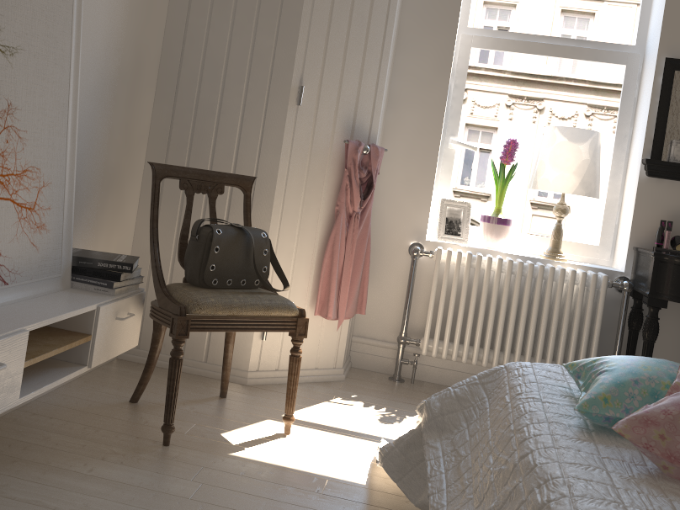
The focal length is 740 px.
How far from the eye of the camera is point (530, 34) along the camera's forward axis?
3853 millimetres

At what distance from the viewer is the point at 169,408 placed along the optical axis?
243 centimetres

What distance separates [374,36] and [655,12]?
1465mm

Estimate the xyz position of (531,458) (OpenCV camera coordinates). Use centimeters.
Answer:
(35, 37, 143)

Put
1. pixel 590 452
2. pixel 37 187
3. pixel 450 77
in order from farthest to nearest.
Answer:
pixel 450 77 > pixel 37 187 > pixel 590 452

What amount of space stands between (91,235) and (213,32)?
1030 mm

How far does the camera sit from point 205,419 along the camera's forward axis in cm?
275

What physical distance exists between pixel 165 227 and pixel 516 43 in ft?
6.73

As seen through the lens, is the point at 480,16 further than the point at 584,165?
Yes

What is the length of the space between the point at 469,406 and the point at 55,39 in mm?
1647

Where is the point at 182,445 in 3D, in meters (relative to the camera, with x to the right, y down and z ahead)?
(-0.51, 0.62, 2.48)

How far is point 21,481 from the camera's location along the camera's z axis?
6.71ft

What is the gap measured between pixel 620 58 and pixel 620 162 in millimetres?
531

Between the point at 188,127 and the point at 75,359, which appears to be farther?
the point at 188,127

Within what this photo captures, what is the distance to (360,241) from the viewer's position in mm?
3484

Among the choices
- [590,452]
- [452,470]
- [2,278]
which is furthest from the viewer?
[2,278]

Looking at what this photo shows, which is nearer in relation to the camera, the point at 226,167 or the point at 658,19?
the point at 226,167

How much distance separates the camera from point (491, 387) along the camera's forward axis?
7.00ft

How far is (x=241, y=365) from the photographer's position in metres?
3.26

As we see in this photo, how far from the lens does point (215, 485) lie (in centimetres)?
223

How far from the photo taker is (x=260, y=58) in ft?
10.3

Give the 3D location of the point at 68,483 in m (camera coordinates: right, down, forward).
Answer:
(-0.74, 0.62, 2.08)

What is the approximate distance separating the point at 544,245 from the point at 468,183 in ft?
1.64
